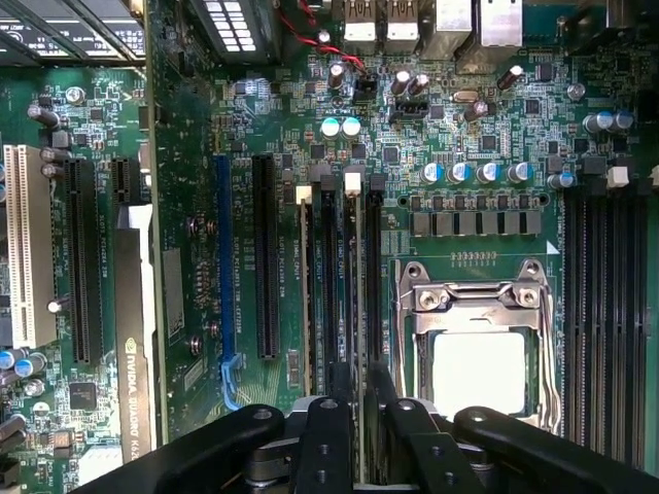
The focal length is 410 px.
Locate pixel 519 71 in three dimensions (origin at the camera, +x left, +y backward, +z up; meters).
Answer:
(-0.082, -0.173, 0.078)

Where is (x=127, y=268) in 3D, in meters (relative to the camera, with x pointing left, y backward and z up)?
(0.058, -0.116, -0.005)

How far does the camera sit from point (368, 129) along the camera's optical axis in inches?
7.28

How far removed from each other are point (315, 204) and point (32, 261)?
0.122 meters

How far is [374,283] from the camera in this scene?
0.607ft

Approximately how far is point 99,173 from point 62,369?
0.092 m

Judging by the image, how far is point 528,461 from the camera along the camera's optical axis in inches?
3.33

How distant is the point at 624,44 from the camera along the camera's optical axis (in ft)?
0.618

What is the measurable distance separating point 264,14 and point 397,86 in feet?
0.210

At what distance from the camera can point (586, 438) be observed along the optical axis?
0.192 metres

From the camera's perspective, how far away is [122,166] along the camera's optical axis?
6.96 inches

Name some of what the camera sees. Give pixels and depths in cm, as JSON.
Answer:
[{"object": "graphics card", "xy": [134, 340], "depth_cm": 11.6}, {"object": "processor socket", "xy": [479, 361], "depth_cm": 18.3}, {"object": "motherboard", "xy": [206, 134], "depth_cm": 16.0}, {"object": "white latch", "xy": [353, 182], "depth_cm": 16.7}]

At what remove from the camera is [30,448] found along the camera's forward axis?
185 millimetres

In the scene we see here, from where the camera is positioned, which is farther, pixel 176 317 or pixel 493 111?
pixel 493 111

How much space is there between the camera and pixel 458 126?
0.610 ft

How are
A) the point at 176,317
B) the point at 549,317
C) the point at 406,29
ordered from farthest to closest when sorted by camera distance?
1. the point at 549,317
2. the point at 406,29
3. the point at 176,317

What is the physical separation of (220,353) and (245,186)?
7.5 centimetres

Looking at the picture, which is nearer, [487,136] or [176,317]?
[176,317]
